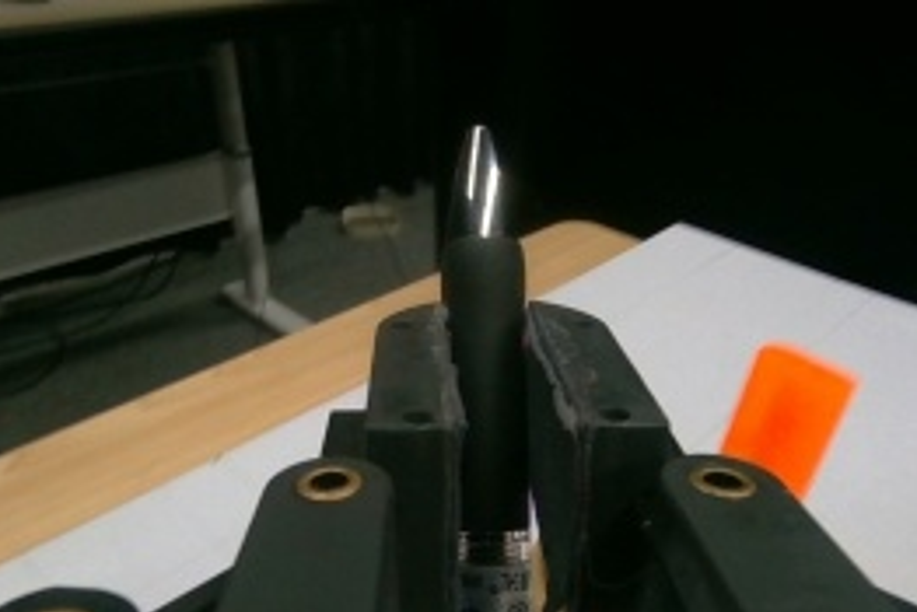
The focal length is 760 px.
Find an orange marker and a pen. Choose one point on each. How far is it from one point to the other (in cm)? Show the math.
Orange marker: at (796, 389), depth ≈ 18.7 cm
Pen: at (484, 274), depth ≈ 10.7 cm
Offset across the image ≈ 8.2 cm
Depth offset = 18.7 − 10.7 = 8.0 cm
Straight-line distance = √(offset across the image² + depth offset²) = √(8.2² + 8.0²) = 11.5 cm
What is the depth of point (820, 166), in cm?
80.1
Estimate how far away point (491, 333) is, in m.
0.107
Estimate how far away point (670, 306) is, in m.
0.482
